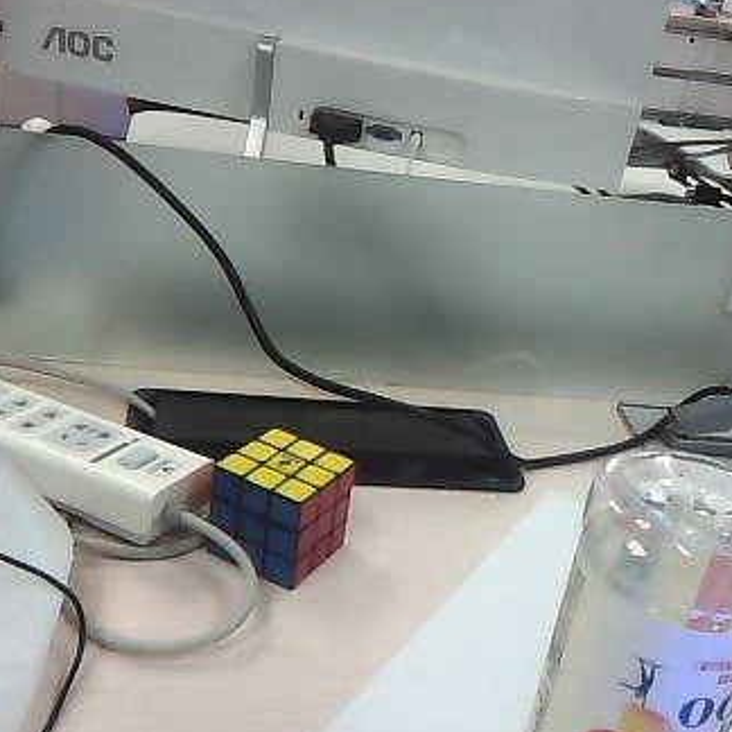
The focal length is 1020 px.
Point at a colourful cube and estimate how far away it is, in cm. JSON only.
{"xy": [281, 502], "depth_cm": 53.3}
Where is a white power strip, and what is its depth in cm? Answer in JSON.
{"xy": [64, 448], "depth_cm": 56.4}
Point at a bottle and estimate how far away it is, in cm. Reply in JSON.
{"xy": [660, 672], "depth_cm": 30.4}
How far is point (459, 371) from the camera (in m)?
0.803
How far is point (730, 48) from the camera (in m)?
3.495
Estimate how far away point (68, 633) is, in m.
0.497
